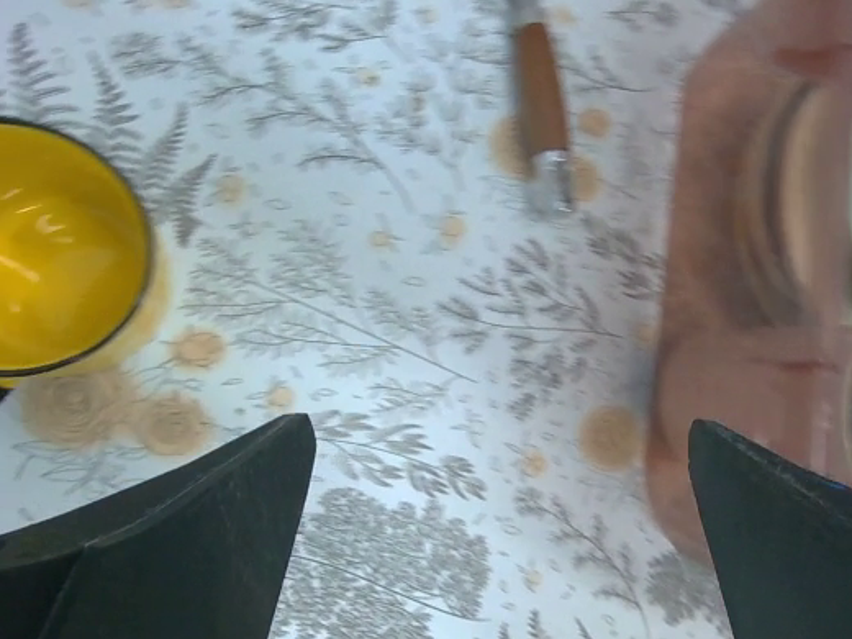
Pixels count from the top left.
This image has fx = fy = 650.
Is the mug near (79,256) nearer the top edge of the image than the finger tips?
Yes.

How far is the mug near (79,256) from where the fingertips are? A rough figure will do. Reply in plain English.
Right now, the mug near (79,256) is 25 cm from the gripper tips.

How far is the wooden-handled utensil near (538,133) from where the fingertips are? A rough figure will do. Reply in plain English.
Right now, the wooden-handled utensil near (538,133) is 26 cm from the gripper tips.

